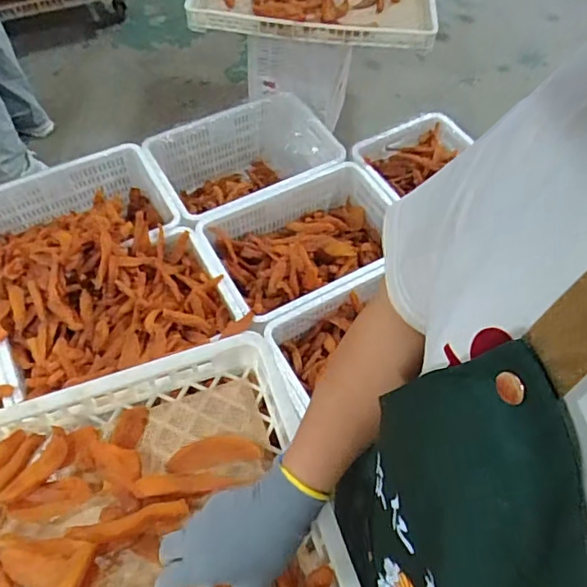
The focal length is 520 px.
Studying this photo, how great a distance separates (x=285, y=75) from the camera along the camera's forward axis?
1587mm

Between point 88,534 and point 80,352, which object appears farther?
point 80,352

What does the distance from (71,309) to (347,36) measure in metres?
0.988

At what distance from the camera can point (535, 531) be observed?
214 mm

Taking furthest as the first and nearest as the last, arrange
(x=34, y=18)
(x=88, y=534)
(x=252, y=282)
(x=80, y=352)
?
(x=34, y=18) → (x=252, y=282) → (x=80, y=352) → (x=88, y=534)

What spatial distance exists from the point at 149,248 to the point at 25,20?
4.287 ft

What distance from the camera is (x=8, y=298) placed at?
4.038 feet

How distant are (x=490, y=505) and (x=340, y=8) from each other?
150.2 centimetres

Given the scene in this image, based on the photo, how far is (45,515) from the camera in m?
0.517

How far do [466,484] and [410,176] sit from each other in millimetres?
1340

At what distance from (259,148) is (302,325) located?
28.94 inches

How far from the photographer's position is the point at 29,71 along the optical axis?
6.221 feet

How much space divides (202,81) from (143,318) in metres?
1.239

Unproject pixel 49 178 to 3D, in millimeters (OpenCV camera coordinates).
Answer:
(-691, -326, 1482)

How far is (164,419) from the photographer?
57.3cm

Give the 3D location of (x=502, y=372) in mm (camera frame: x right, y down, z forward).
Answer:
(92, 35, 231)

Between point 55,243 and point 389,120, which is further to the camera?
point 389,120

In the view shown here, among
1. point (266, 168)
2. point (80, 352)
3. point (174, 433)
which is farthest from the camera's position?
point (266, 168)

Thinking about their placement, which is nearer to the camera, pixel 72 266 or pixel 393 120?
pixel 72 266

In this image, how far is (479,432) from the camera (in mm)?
241

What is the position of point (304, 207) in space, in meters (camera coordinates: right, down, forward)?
(0.033, -0.255, 1.545)

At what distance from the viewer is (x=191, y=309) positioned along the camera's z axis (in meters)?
1.290

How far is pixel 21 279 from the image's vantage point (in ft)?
4.046
